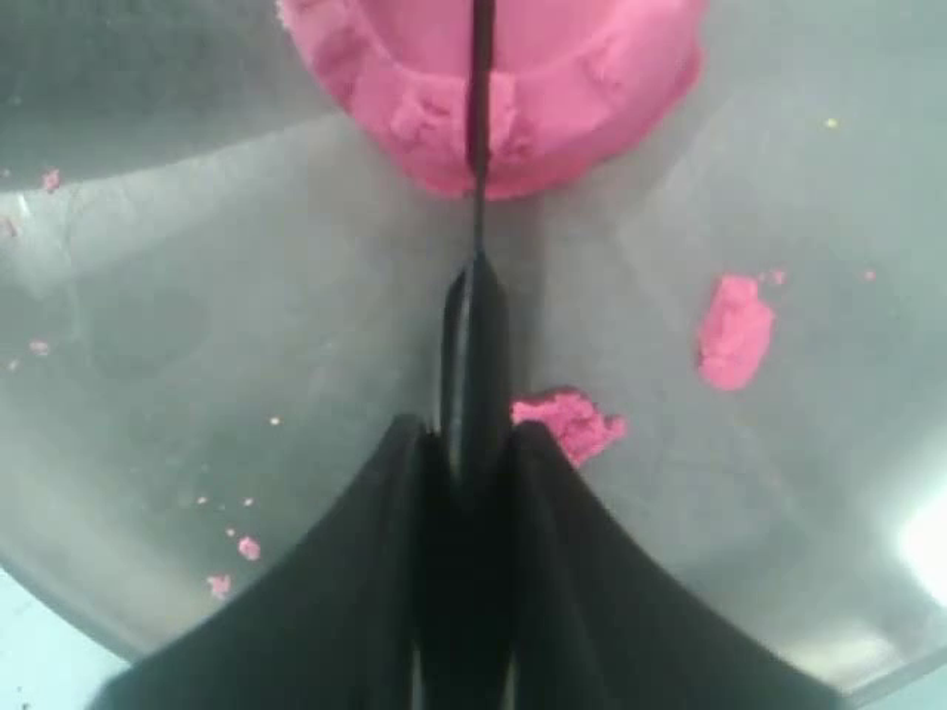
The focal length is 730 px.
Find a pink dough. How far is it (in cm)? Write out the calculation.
Position in the image: (737, 321)
Edges: (718, 388), (754, 280)
Span in pixels = √((754 - 718)² + (388 - 280)²) = 114 px
True span ≈ 2.1 cm
Distance = focal length × true span / span in pixels = 730 × 2.1 / 114 = 13.4 cm
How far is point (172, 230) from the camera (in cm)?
13.5
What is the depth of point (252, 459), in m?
0.138
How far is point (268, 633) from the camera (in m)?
0.069
